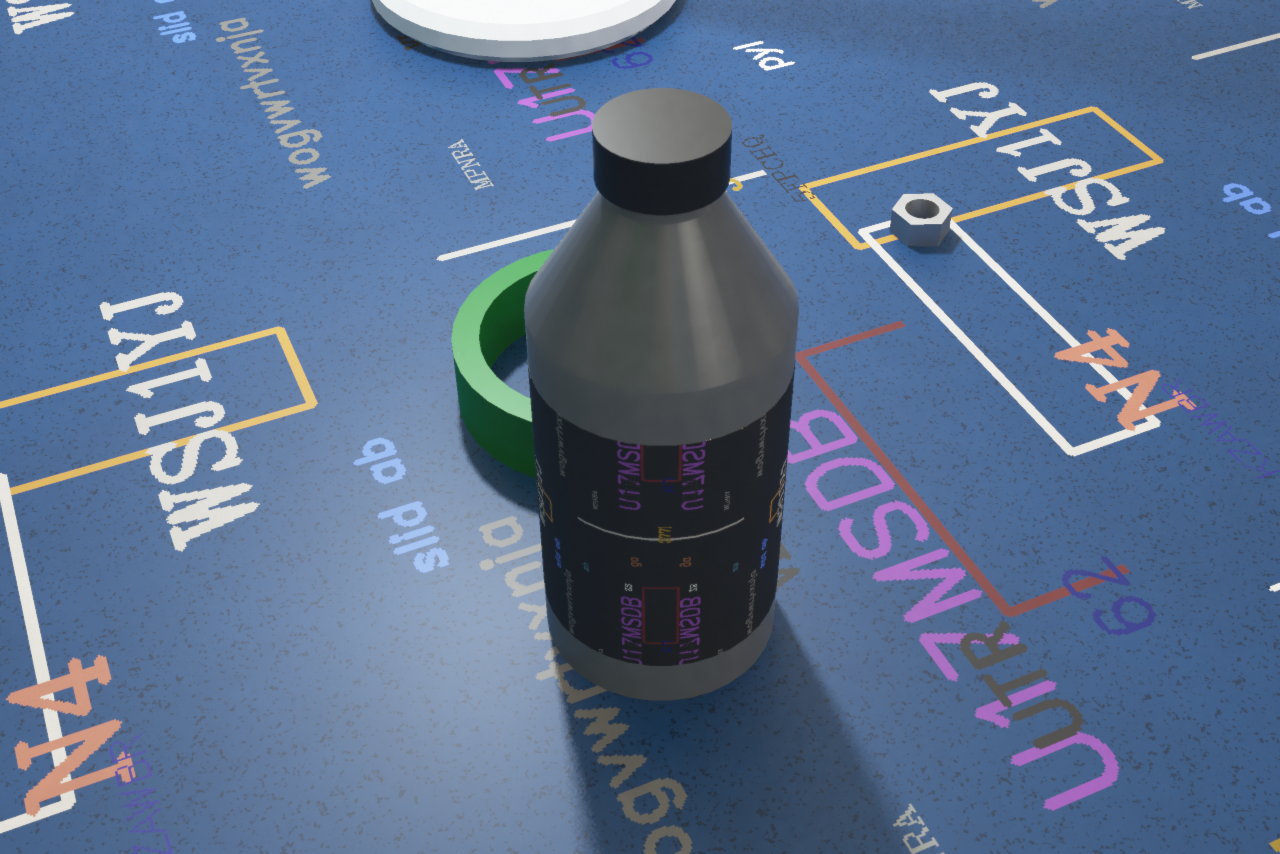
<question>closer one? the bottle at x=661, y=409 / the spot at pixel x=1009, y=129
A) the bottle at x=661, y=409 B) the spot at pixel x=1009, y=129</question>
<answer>A</answer>
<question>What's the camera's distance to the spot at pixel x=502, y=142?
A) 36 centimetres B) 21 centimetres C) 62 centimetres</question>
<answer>C</answer>
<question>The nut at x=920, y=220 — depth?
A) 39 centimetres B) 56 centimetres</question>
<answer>B</answer>
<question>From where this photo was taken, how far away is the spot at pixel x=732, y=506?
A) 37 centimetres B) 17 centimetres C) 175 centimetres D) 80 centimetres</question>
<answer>A</answer>
